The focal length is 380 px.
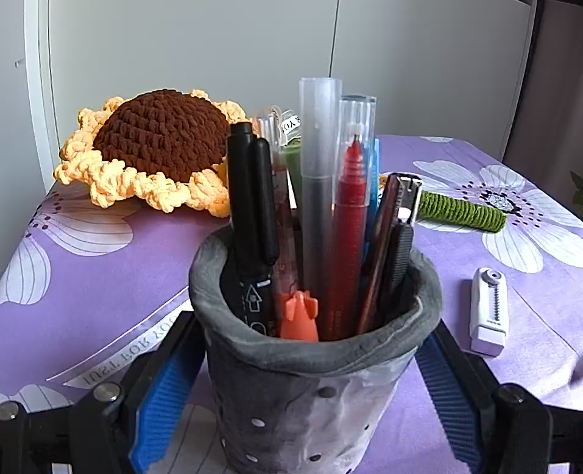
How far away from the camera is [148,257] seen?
0.26m

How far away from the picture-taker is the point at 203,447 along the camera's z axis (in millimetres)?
144

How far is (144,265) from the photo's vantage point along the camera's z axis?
248 millimetres

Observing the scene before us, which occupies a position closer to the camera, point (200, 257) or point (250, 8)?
point (200, 257)

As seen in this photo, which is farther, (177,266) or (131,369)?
(177,266)

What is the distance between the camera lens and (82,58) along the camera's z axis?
513 millimetres

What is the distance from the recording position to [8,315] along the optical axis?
18.8cm

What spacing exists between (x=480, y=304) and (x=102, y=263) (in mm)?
259

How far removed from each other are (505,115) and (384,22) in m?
0.44

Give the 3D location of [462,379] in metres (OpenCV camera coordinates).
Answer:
(0.041, 0.035, 0.078)

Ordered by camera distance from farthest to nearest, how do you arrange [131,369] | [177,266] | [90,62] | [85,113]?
[90,62] > [85,113] > [177,266] > [131,369]

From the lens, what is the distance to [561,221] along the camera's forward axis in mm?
350

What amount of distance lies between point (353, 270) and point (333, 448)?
59 millimetres

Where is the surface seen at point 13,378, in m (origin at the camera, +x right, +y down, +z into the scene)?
(-0.154, 0.078, 0.152)

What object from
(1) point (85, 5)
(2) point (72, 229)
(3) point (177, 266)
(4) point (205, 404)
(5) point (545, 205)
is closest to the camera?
(4) point (205, 404)

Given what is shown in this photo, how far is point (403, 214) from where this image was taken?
10.4cm

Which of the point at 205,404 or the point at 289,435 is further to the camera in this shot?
the point at 205,404

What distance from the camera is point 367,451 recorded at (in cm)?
14.7

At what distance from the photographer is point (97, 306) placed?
0.688 ft

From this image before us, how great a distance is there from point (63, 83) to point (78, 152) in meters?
0.36

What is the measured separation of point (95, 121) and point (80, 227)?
0.12 m

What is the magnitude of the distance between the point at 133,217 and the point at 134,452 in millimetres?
259

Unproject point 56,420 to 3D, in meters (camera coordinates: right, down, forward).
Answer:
(-0.057, 0.045, 0.069)
